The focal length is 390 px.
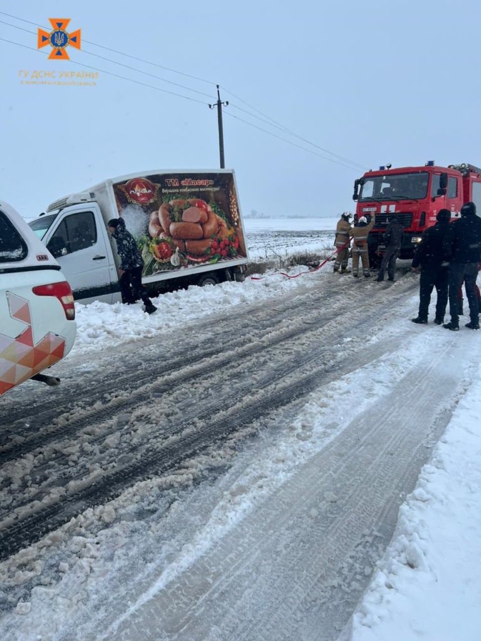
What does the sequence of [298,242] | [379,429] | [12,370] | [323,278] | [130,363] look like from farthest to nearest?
[298,242] → [323,278] → [130,363] → [379,429] → [12,370]

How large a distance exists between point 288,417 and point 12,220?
116 inches

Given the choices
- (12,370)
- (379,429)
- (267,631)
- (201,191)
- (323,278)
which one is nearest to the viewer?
(267,631)

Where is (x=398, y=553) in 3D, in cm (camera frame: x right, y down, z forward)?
(88, 130, 218)

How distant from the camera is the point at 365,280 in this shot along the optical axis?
11.3m

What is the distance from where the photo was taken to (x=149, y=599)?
2.04m

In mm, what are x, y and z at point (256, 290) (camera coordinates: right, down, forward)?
(402, -764, 9812)

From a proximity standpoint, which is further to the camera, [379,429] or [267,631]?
[379,429]

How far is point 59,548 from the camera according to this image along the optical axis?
2.36 m

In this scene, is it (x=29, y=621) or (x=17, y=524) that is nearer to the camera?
(x=29, y=621)

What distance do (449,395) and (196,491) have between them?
9.48 ft

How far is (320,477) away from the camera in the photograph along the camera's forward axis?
2.92 metres

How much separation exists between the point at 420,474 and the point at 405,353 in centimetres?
276

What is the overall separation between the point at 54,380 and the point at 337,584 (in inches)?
105

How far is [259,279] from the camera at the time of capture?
36.4 ft

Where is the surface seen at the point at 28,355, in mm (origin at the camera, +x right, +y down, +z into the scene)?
(-1553, 259, 2857)

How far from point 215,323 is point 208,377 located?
2428mm

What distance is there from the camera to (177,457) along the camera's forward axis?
320 cm

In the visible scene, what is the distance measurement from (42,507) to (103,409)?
140 centimetres

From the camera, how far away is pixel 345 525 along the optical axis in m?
2.50

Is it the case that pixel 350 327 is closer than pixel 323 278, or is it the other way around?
pixel 350 327

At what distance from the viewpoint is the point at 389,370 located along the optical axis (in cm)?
477

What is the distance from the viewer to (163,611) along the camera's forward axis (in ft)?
6.50
